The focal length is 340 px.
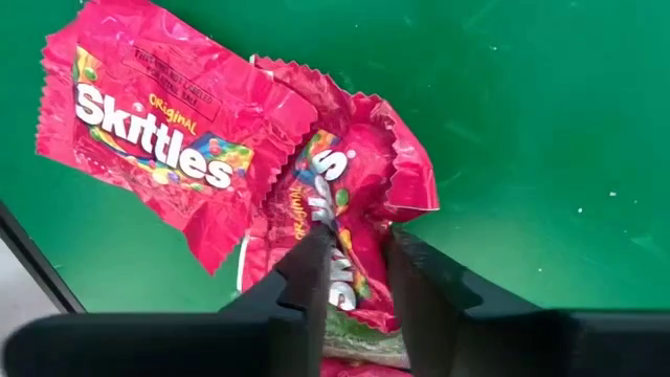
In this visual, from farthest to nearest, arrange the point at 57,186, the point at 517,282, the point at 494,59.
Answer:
the point at 57,186 > the point at 517,282 > the point at 494,59

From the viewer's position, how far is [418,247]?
0.086 m

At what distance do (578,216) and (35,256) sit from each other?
234mm

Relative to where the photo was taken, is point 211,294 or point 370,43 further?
point 211,294

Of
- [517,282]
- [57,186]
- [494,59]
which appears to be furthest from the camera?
[57,186]

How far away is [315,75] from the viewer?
0.096m

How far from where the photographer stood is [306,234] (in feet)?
0.347

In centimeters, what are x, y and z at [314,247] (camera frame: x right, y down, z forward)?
(-0.5, 1.5, 8.6)

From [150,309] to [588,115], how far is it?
0.625 feet

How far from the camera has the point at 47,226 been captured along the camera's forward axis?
158 mm

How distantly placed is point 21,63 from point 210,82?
0.282 ft

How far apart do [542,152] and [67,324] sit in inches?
4.21

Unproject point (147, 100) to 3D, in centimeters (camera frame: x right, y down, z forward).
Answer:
(-6.1, -2.8, 10.9)

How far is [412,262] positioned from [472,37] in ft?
0.196

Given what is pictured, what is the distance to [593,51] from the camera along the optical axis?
83 millimetres

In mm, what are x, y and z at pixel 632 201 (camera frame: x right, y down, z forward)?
(83, 4, 93)

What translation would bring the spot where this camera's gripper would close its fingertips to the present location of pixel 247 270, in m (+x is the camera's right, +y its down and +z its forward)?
(-0.041, 0.011, 0.011)

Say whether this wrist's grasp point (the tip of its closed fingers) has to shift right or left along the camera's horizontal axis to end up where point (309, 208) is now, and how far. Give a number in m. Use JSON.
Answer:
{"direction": "left", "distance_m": 0.018}

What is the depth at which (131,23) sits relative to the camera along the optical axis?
103 millimetres

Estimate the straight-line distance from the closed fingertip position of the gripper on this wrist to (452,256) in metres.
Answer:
0.030

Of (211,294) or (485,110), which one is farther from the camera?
(211,294)

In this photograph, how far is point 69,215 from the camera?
151mm

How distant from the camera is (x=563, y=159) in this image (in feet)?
0.307

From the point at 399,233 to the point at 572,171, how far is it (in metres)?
0.051

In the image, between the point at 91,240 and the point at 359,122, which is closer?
the point at 359,122

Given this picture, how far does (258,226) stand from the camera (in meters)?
0.113

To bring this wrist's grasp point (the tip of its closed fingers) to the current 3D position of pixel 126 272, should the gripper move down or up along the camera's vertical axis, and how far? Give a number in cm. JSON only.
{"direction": "down", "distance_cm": 2.1}
